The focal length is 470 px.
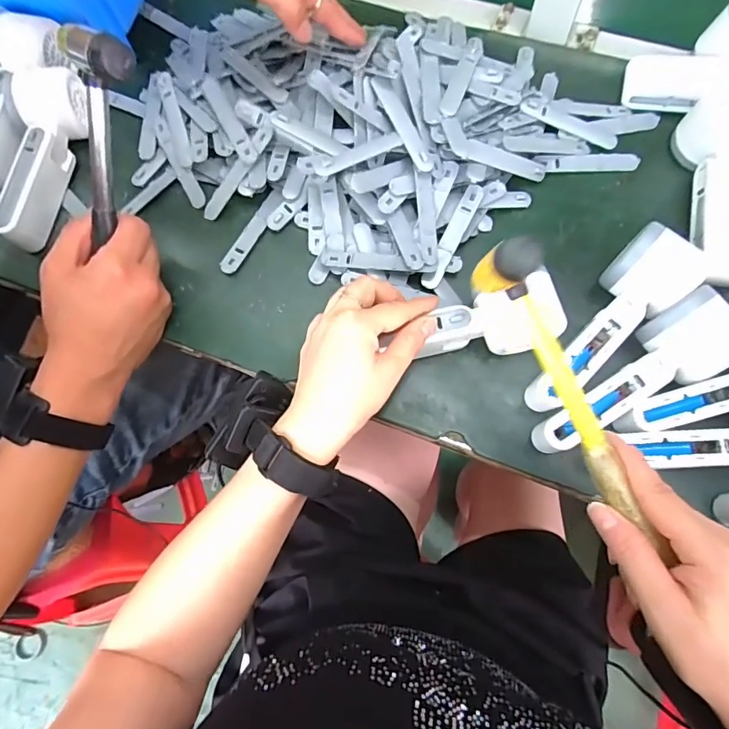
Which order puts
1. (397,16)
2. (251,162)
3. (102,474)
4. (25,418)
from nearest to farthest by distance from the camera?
(25,418) → (251,162) → (397,16) → (102,474)

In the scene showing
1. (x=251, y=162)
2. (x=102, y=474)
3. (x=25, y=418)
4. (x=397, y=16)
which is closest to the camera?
(x=25, y=418)

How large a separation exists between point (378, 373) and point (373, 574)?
24.7 cm

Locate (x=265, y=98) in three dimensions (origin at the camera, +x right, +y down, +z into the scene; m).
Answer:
(-0.088, -0.237, 0.420)

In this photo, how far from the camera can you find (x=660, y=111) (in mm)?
437

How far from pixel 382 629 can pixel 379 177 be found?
13.70 inches

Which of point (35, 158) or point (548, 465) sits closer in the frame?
point (548, 465)

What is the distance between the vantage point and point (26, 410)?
1.095ft

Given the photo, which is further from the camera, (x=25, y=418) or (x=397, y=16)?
(x=397, y=16)

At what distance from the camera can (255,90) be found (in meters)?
0.424

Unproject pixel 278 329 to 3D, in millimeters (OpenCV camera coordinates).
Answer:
(-72, -29, 394)

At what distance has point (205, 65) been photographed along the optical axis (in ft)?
1.460

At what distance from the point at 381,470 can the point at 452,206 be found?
0.283m

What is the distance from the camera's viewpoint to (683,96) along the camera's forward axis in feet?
1.363

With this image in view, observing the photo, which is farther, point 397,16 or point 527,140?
point 397,16

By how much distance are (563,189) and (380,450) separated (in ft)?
1.027

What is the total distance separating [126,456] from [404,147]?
0.460 meters

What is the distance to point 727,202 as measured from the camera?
0.382m

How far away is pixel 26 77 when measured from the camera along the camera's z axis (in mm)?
420

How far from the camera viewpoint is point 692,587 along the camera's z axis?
233 mm

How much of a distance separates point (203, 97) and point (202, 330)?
21.6 centimetres

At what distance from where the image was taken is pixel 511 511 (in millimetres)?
570

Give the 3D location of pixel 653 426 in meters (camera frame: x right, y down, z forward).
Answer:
(0.198, 0.043, 0.323)
